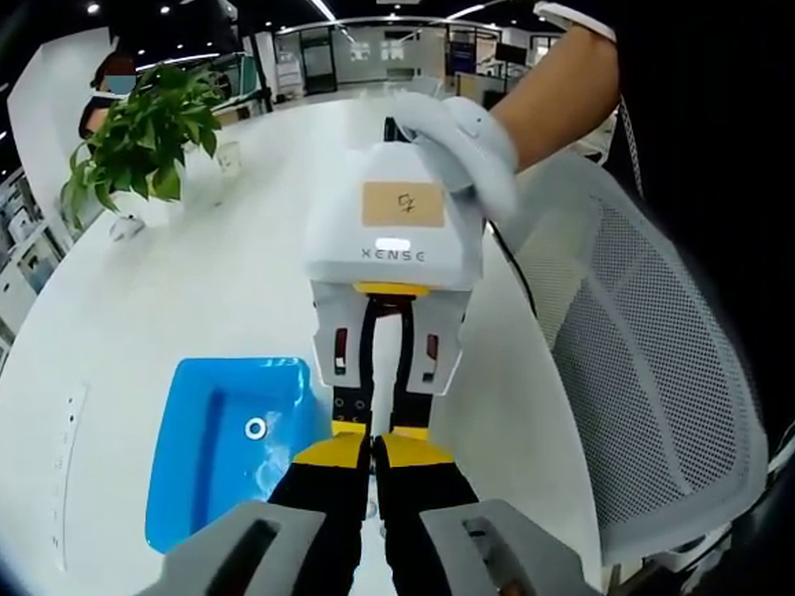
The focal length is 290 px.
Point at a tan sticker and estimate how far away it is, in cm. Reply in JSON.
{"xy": [394, 202], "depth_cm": 8.8}
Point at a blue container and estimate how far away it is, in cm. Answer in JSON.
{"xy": [238, 415], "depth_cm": 22.6}
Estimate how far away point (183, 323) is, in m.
0.31
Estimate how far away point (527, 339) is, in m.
0.26
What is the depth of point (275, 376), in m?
0.21
